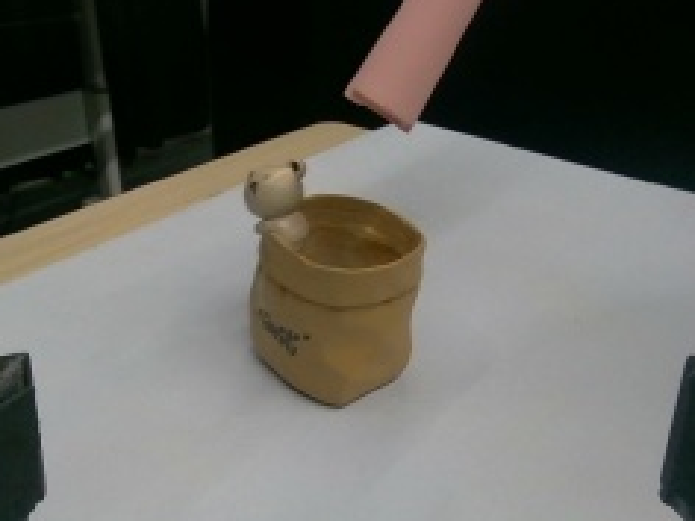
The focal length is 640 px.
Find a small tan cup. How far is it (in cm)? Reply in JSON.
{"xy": [334, 289], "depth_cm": 27.1}
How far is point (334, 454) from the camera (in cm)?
28.7
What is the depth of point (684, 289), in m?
0.417
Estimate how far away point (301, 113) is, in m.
1.527
